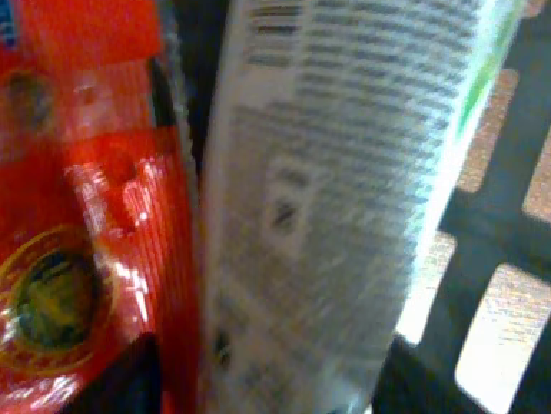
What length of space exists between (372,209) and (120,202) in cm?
4.8

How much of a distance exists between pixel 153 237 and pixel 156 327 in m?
0.017

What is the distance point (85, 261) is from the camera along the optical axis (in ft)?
0.288

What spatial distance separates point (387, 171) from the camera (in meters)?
0.060

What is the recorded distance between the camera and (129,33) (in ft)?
0.264

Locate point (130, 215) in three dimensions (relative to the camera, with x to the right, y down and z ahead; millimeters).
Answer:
(-27, 2, 85)

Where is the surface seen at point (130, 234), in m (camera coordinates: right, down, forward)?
(-0.027, 0.005, 0.086)

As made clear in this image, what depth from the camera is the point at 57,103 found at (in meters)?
0.081

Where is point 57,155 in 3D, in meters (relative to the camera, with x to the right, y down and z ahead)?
(-0.039, -0.009, 0.083)

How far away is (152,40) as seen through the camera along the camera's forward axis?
0.266ft

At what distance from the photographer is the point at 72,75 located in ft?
0.264

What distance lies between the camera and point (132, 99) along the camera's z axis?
82 millimetres

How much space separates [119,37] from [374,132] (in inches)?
1.96

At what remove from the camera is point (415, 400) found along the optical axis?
0.230 feet

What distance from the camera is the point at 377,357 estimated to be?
0.068 meters
